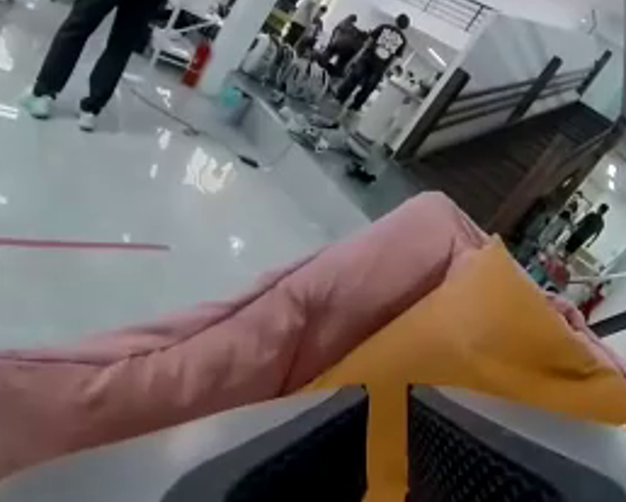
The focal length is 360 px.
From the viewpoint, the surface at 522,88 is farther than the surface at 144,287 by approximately 2.93m.
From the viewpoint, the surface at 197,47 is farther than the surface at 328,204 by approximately 0.68m.
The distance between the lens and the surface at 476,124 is 4.22m.
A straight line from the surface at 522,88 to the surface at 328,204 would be 3.90m long.
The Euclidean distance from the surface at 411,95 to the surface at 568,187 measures 2.65m.
